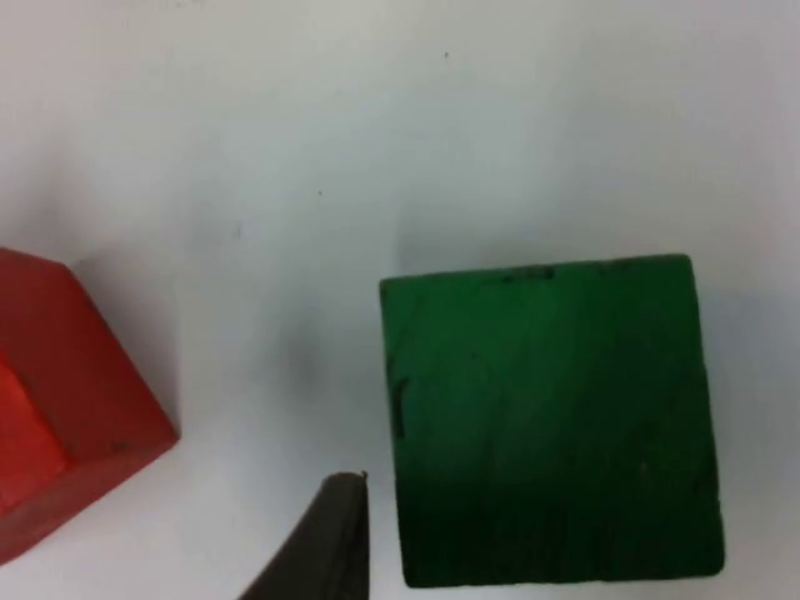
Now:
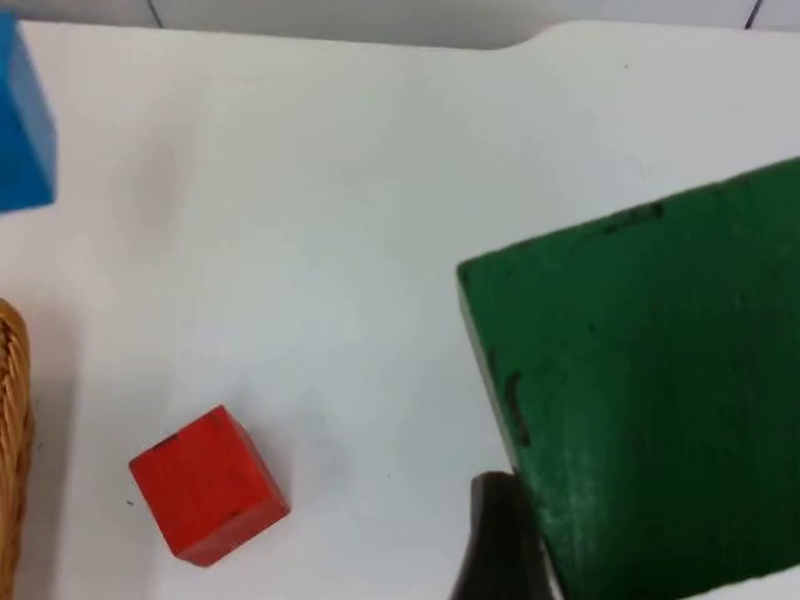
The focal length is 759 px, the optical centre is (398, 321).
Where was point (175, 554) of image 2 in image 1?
out of view
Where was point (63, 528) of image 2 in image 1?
out of view
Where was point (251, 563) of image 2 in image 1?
[104, 553]
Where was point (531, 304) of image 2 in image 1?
moved
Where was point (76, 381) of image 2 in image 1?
out of view
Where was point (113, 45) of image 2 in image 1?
out of view
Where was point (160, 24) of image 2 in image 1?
out of view
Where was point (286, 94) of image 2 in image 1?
out of view
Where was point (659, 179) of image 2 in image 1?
out of view
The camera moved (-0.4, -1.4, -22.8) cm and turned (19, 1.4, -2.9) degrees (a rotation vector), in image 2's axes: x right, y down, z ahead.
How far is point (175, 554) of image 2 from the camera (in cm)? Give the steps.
In image 1: out of view, so can't triangulate
Depth ≈ 33.5 cm
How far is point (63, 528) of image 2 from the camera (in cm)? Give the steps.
In image 1: out of view, so can't triangulate
Depth ≈ 39.1 cm
